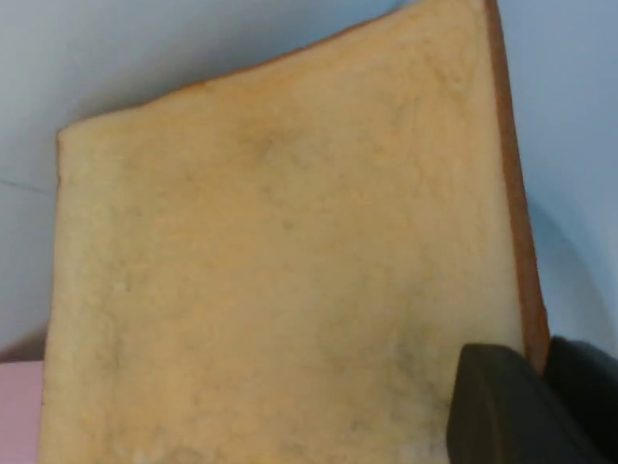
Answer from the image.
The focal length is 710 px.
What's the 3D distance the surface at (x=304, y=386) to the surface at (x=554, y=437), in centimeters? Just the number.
6.2
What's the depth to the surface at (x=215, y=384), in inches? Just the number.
6.1
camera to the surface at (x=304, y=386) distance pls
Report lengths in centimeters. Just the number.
14.6
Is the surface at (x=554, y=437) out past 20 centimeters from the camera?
nope
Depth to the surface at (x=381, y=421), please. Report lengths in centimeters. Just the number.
13.7
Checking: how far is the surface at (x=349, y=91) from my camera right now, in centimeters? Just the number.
15.4
